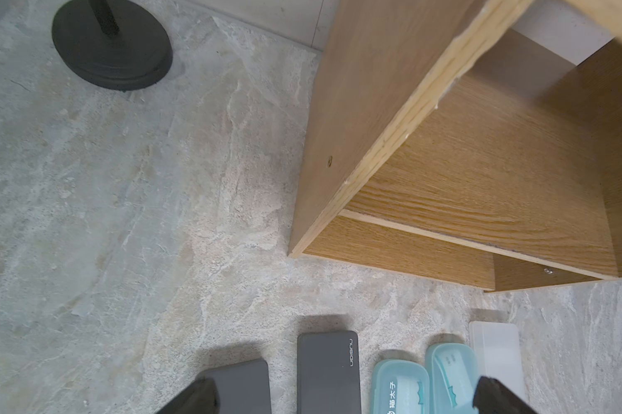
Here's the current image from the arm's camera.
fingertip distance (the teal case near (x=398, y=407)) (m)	0.278
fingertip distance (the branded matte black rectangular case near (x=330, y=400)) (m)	0.233
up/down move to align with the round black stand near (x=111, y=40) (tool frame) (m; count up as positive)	0.124
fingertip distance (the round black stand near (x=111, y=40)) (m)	0.426
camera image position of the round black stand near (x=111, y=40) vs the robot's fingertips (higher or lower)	higher
